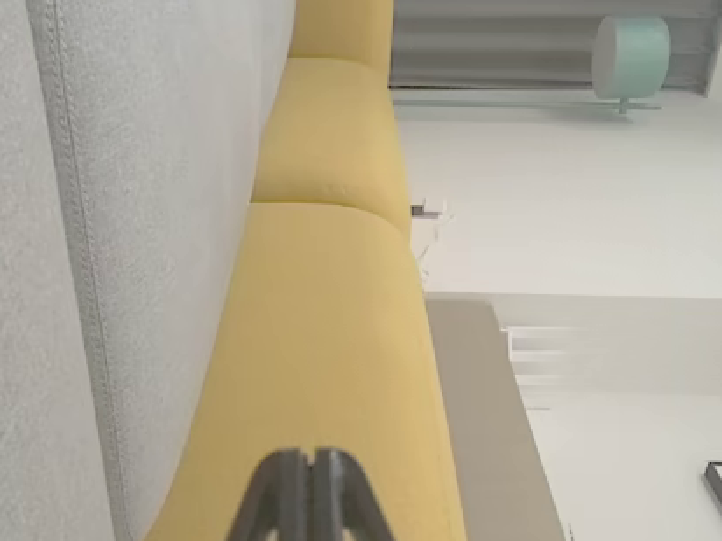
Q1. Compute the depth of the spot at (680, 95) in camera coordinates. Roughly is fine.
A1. I'd estimate 3.98 meters.

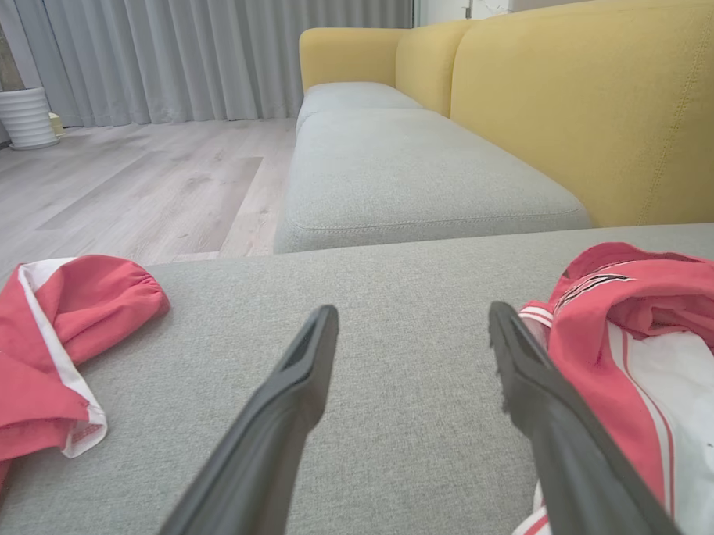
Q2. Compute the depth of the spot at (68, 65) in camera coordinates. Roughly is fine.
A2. I'd estimate 3.32 meters.

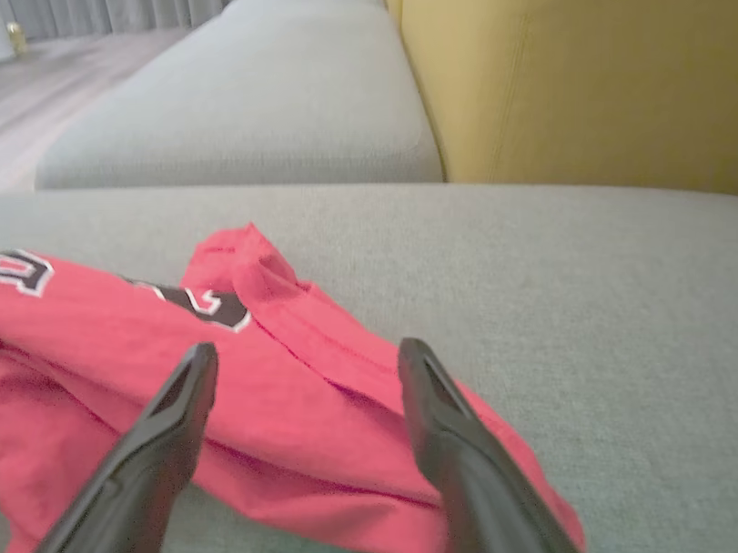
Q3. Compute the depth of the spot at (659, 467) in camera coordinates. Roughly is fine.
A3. I'd estimate 0.19 meters.

